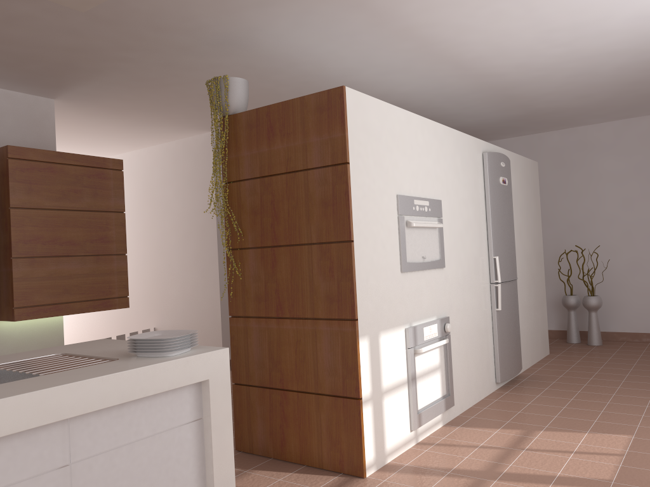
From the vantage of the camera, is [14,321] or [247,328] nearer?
[247,328]

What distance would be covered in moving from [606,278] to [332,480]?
4.89 metres

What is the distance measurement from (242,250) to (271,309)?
40cm

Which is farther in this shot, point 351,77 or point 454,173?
point 351,77

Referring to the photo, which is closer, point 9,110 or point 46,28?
point 46,28

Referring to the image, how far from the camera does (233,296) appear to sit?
3346 millimetres

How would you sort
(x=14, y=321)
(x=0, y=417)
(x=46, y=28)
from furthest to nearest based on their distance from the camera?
(x=14, y=321), (x=46, y=28), (x=0, y=417)

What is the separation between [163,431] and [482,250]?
3089mm

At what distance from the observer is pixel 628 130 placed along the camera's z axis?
6312 mm

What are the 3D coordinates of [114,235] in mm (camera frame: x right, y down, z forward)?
(-1666, -63, 4456)

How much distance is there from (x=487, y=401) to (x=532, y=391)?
18.4 inches

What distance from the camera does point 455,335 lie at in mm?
3868

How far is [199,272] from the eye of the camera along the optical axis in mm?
6020

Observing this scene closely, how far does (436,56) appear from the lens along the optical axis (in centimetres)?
396

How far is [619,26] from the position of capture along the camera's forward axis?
360 cm

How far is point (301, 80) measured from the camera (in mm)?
4353

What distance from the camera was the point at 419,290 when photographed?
346 cm

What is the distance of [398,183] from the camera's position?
10.9 feet

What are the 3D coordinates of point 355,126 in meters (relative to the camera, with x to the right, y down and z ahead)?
(0.16, -0.61, 2.96)

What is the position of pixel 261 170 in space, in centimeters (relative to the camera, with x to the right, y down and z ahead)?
(-36, -42, 321)

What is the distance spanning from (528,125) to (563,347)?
2.51 metres

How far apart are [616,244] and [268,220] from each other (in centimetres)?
485

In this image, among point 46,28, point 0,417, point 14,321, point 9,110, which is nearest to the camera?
point 0,417
